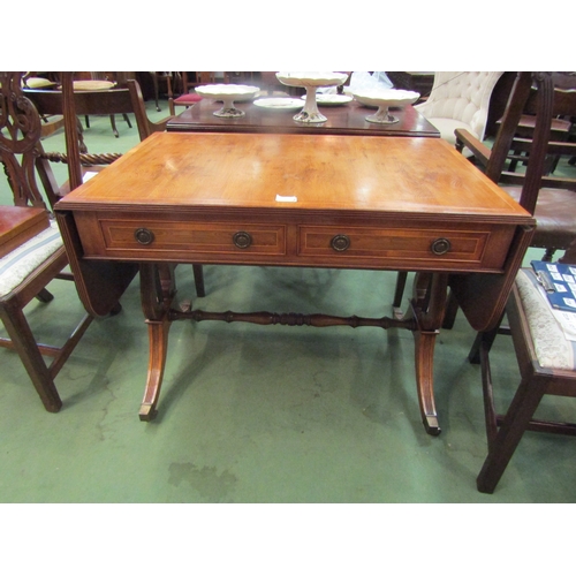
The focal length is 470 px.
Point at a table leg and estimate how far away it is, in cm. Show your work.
Location: (426, 340)
Endpoints: (426, 431), (429, 274)
Size in pixels = √((429 - 426)² + (431 - 274)²) = 157 px
Real size ≈ 42.6 cm
Depth = focal length · real size / size in pixels = 470 · 42.6 / 157 = 127.5 cm
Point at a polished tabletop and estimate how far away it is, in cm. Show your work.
Location: (297, 229)
Endpoints: (59, 222), (529, 236)
Size in pixels = √((529 - 59)² + (236 - 222)²) = 470 px
Real size ≈ 94.5 cm
Depth = focal length · real size / size in pixels = 470 · 94.5 / 470 = 94.5 cm
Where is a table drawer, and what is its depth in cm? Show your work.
Location: (407, 244)
Endpoints: (298, 240), (508, 244)
Size in pixels = √((508 - 298)² + (244 - 240)²) = 210 px
Real size ≈ 41.1 cm
Depth = focal length · real size / size in pixels = 470 · 41.1 / 210 = 92.0 cm
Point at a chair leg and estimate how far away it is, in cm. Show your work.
Location: (510, 433)
Endpoints: (482, 491), (538, 379)
Size in pixels = √((538 - 482)² + (491 - 379)²) = 125 px
Real size ≈ 26.5 cm
Depth = focal length · real size / size in pixels = 470 · 26.5 / 125 = 99.6 cm
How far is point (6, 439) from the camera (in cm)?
119.2
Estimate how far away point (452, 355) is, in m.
1.48
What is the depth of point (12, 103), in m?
1.22
